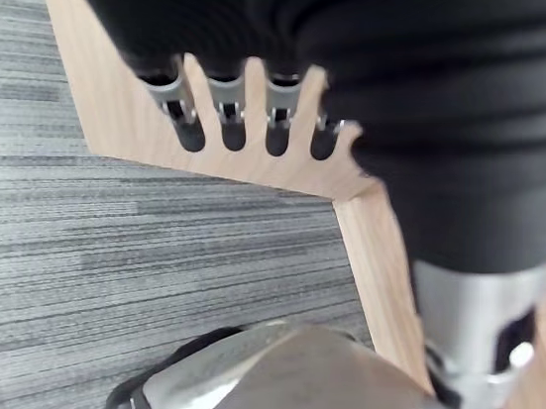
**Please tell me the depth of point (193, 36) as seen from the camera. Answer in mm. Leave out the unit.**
63

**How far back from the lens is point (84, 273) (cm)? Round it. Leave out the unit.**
40

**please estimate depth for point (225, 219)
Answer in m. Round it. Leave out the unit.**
0.50

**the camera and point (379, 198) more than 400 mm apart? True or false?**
true

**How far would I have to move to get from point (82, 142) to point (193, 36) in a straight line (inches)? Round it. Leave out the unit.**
19

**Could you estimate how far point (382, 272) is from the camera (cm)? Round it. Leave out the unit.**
51

